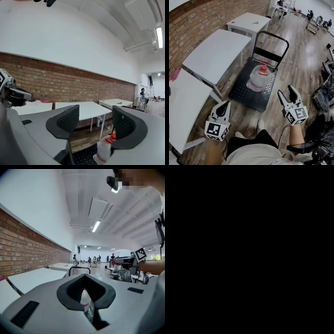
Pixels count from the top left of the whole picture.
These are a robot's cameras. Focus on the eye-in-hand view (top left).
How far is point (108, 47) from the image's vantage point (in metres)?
1.412

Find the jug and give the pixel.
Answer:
[105,154]

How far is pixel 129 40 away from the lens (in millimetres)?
1577

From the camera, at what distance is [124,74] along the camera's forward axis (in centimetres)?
176.4

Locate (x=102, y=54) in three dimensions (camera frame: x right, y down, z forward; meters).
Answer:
(0.501, -0.709, 1.326)

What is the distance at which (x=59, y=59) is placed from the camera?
0.951 metres

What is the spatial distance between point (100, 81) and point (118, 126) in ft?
4.802

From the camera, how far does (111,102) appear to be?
4.101 feet

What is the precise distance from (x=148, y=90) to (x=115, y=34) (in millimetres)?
6198

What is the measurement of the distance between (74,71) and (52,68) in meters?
0.419

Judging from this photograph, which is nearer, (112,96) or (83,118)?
(83,118)

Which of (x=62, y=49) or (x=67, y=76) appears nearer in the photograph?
(x=62, y=49)

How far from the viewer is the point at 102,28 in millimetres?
1328

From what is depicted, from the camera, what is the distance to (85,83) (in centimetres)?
130.4

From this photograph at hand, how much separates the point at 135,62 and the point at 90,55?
10.020 ft

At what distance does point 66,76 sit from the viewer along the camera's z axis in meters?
1.139

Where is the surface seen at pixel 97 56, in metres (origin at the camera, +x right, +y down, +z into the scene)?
(0.336, -0.616, 1.257)

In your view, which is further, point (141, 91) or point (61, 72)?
point (141, 91)
